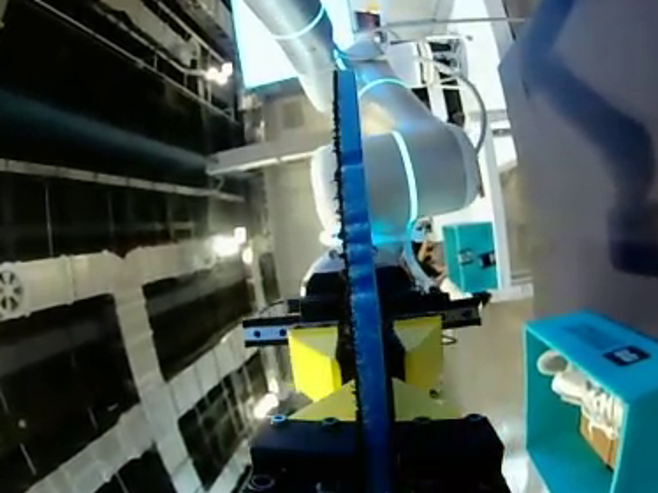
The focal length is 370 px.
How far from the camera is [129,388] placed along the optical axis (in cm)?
477.6

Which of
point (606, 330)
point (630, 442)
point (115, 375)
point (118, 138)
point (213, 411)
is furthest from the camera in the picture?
point (213, 411)

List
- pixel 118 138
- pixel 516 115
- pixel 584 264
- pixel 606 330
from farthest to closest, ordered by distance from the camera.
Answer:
1. pixel 118 138
2. pixel 516 115
3. pixel 584 264
4. pixel 606 330

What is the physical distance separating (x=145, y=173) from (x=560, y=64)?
6.133 meters

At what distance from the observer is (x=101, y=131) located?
15.270 feet

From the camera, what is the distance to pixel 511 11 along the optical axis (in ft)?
6.968

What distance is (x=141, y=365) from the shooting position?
511.0 centimetres

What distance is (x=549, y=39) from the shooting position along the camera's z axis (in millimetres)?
547

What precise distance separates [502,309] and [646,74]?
4.064 m

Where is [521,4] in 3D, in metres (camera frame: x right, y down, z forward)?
(1.273, -1.691, 1.918)

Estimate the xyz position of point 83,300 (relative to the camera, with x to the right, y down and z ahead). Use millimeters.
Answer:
(-3408, 739, 4281)

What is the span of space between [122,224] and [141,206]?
51.6 cm

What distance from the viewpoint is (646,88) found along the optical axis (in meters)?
0.317

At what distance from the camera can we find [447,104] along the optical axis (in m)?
3.576

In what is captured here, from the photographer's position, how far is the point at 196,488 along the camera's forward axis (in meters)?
5.523

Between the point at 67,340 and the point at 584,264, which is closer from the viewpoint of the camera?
the point at 584,264

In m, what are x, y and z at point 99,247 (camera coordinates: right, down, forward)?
(-3.330, 0.032, 4.634)

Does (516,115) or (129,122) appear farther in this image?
(129,122)

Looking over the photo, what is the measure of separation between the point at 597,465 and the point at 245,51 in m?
2.252

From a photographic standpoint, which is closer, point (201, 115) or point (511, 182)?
point (511, 182)

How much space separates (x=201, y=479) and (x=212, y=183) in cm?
576.0

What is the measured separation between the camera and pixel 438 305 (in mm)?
203

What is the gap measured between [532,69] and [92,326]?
18.011ft
